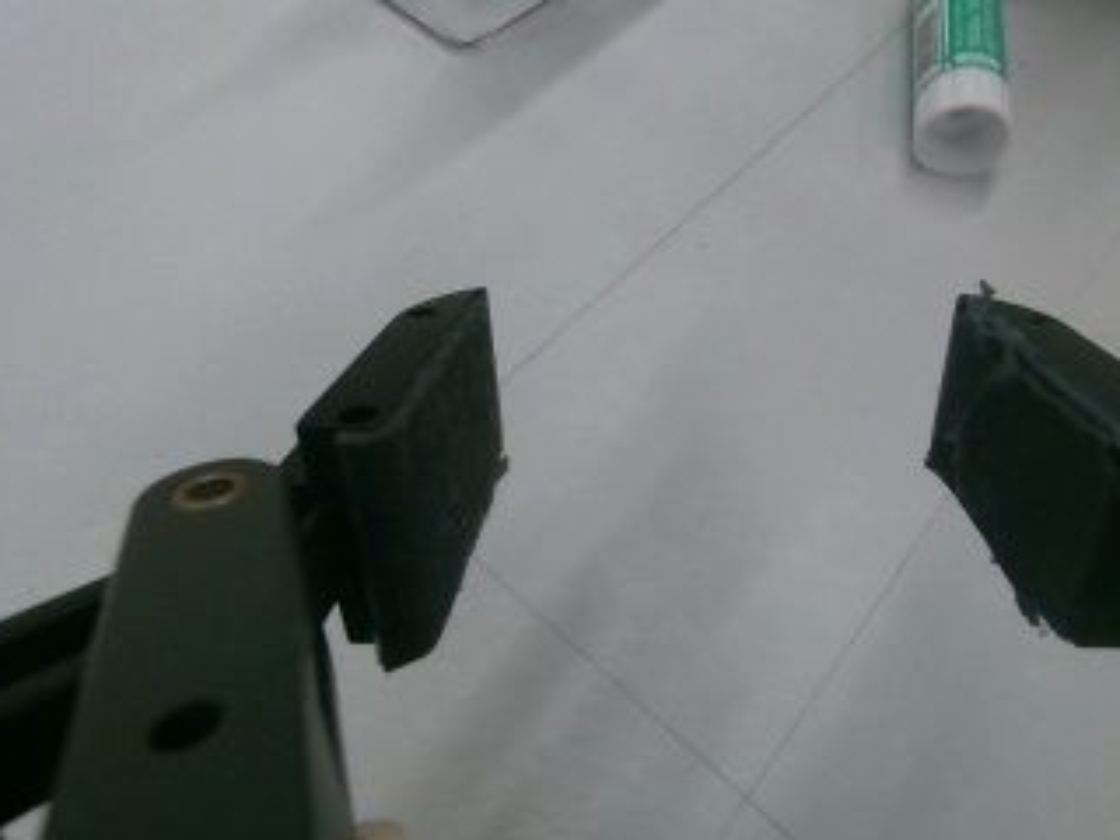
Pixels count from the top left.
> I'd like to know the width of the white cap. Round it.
Probably around 1 inch.
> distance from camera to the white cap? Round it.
8 inches.
